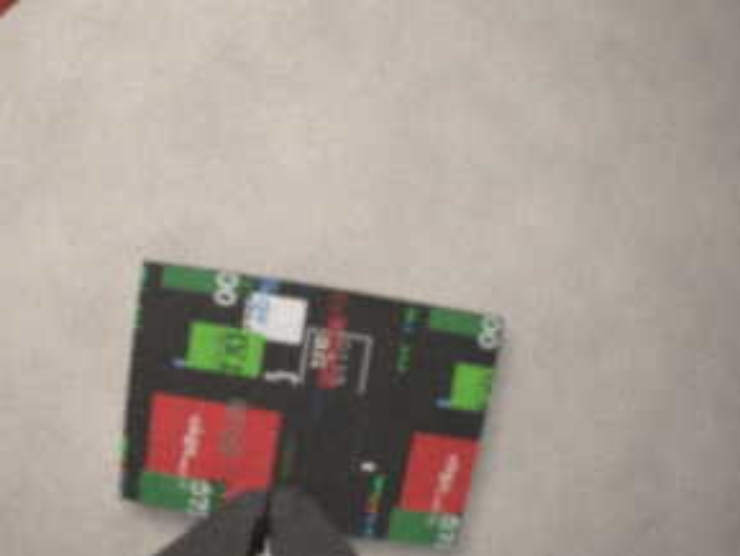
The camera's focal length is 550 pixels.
Q1. Give me the range from the camera to the spot at (395, 44). Roughly is fine.
A1. around 270 mm

Q2. Estimate depth: the book seen at (305, 400). Roughly is fine.
A2. around 248 mm

Q3. What is the direct line distance between the spot at (21, 73) and the book seen at (305, 400)? Roughly is fine.
A3. around 237 mm

Q4. From the camera, how far is the spot at (515, 288)? Roughly is fine.
A4. around 274 mm

Q5. Estimate, in the real 3D scene, the distance from the spot at (144, 413) to the spot at (329, 265). Roughly is fine.
A5. around 114 mm

